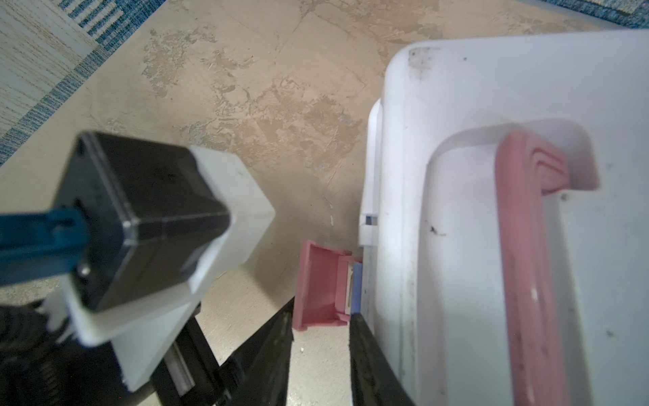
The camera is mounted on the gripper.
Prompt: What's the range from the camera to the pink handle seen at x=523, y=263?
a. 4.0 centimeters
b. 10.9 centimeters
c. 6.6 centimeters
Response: c

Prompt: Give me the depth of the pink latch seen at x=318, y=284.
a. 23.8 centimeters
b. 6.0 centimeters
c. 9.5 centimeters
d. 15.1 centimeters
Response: d

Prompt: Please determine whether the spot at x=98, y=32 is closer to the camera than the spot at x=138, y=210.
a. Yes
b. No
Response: b

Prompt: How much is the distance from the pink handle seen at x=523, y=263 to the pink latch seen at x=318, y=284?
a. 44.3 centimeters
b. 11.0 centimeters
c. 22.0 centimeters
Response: b

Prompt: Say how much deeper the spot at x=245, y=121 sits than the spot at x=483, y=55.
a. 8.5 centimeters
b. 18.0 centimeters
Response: b

